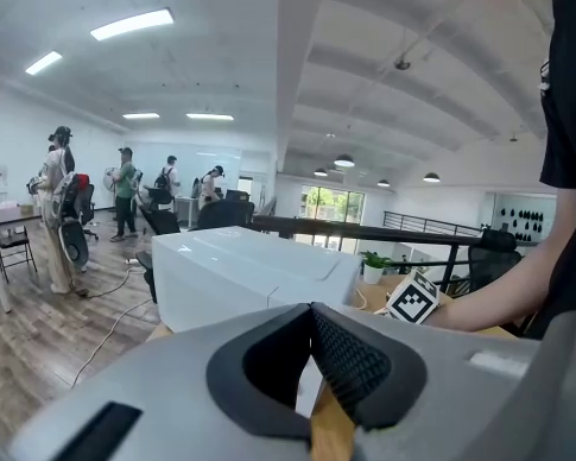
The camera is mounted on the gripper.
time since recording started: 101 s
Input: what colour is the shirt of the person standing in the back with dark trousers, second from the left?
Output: green
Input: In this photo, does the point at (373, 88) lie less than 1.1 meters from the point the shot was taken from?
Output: nope
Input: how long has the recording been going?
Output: it has been going for 101 seconds.
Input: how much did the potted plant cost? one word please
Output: unknown
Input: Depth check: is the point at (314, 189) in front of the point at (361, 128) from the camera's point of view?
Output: nope
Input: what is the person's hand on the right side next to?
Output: it's next to a black and white square marker.
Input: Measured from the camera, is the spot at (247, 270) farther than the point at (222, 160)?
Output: nope
